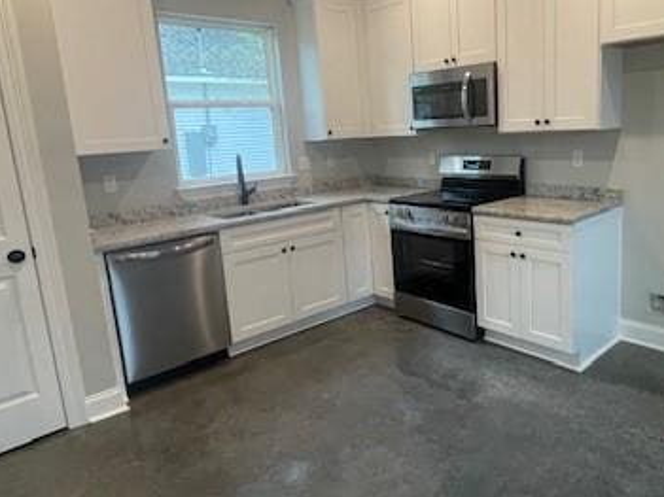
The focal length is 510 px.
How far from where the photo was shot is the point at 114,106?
3.22 metres

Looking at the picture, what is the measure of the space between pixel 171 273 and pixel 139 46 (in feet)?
4.54

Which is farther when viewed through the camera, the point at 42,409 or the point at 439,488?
the point at 42,409

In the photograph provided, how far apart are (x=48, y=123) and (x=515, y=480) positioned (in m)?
2.74

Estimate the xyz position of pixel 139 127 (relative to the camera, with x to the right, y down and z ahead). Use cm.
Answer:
(-113, -76, 331)

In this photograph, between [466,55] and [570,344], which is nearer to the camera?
[570,344]

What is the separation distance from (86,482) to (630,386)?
2759 mm

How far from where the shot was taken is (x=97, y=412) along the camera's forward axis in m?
3.12

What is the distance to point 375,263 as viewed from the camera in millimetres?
4182

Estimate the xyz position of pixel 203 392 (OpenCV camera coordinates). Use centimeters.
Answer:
(-72, 84, 329)

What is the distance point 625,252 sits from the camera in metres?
3.06

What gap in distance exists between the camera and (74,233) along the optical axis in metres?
2.89

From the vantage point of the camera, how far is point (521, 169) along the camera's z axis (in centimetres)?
352

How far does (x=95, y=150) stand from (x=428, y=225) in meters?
2.10

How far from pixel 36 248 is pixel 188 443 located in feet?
4.00

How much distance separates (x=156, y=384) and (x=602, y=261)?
9.39ft

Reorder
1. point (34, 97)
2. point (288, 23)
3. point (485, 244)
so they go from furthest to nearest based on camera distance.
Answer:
point (288, 23) > point (485, 244) > point (34, 97)

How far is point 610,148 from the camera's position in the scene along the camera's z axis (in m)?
2.99

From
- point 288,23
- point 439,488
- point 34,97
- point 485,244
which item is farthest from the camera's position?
point 288,23

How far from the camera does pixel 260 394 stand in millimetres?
3177

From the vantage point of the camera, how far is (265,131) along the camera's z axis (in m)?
4.32

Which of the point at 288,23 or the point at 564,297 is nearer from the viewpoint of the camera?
the point at 564,297

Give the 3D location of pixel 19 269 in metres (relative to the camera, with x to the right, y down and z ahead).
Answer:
(-1.47, 0.08, 2.79)
